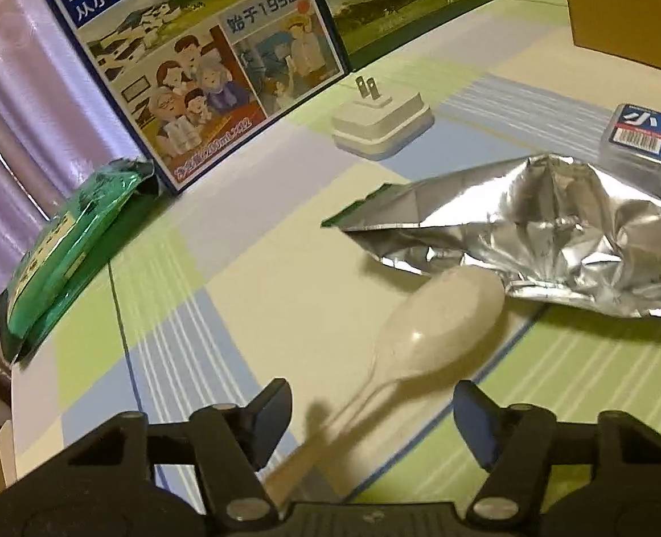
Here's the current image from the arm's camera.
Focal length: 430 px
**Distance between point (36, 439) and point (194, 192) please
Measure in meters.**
0.252

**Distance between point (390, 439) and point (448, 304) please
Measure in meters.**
0.060

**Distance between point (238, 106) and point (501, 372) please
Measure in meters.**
0.333

